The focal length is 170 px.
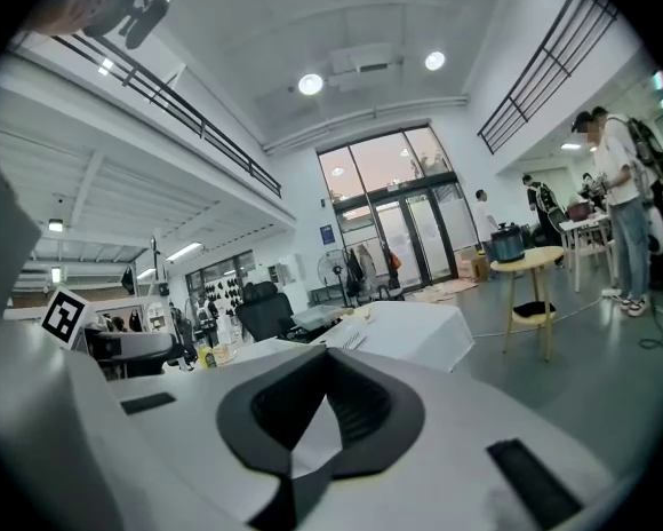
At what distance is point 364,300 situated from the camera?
400.4 cm

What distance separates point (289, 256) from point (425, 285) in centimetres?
343.4

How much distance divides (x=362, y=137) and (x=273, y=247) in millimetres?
4103

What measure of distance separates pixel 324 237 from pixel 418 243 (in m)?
2.387

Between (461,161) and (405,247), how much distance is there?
2.969 m

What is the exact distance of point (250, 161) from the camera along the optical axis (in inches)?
118.65

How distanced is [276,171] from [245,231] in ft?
6.516

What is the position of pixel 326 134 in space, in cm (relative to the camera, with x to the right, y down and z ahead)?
(-12.0, -369.5, 412.0)

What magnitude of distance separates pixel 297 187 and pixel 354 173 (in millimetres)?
1624

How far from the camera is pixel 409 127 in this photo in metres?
4.069

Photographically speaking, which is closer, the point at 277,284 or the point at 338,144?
the point at 277,284

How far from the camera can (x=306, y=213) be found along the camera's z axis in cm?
429.6

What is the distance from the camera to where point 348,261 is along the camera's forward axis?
4.058 metres

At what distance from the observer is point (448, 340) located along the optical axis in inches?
21.85

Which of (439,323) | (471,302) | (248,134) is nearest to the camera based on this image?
(439,323)

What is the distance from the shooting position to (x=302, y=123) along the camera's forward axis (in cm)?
415.1

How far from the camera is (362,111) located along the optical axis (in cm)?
355.4

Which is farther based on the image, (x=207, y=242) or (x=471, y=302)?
(x=207, y=242)

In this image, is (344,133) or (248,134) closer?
(248,134)

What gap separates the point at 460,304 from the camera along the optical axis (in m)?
2.391

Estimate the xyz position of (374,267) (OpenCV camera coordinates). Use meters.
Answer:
(1.003, 0.042, 3.964)

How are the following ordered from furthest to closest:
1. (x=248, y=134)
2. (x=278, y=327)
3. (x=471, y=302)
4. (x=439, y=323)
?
(x=248, y=134)
(x=471, y=302)
(x=278, y=327)
(x=439, y=323)

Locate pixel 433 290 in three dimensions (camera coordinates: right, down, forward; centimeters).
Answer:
(235.0, 57.6, 363.1)
